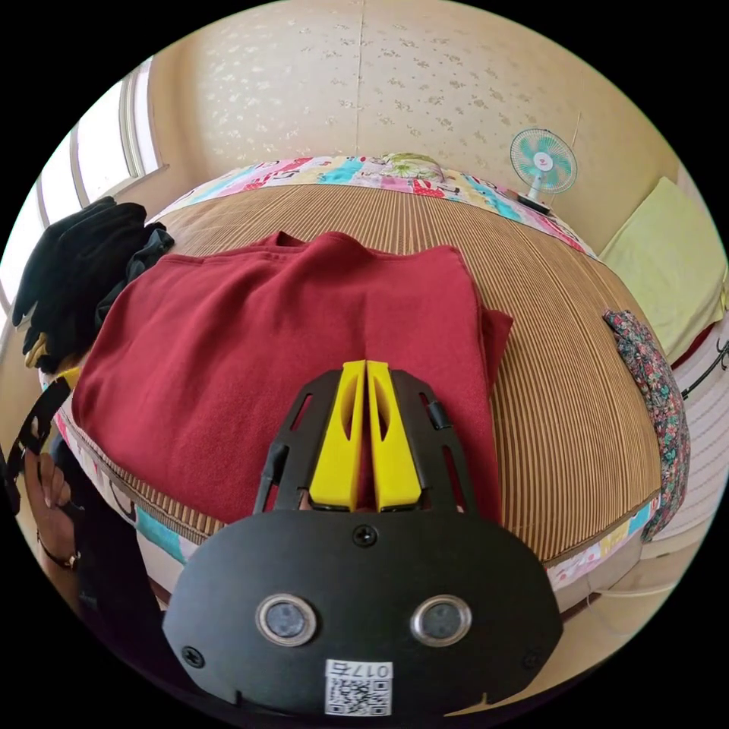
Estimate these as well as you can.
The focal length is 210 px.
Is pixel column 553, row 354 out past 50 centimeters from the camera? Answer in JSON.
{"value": false}
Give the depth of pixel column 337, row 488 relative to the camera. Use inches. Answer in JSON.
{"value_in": 2.4}
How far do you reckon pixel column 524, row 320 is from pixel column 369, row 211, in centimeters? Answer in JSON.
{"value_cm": 39.5}
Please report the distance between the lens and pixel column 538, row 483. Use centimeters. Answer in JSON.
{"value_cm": 14.5}
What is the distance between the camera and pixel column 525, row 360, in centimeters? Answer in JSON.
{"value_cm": 21.9}
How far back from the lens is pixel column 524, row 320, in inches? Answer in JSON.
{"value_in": 10.1}
